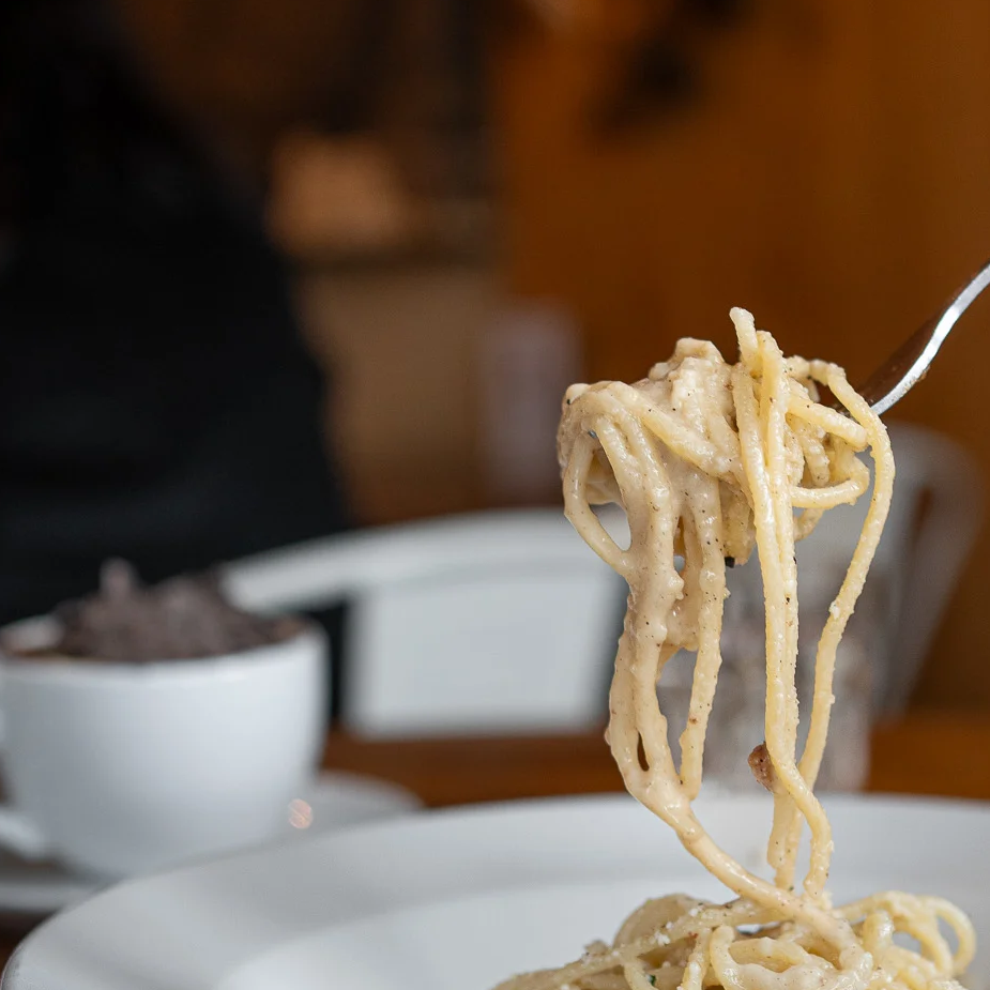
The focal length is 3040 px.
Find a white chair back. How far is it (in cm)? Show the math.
Position in the image: (563, 604)
Endpoints: (241, 604), (963, 551)
Size in pixels = sqrt((963 - 241)^2 + (604 - 551)^2) = 724 px
Physical size ≈ 39.0 cm
Distance = focal length * physical size / size in pixels = 3040 * 39.0 / 724 = 163.8 cm
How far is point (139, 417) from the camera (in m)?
1.841
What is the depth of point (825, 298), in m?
2.129
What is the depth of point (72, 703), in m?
1.112
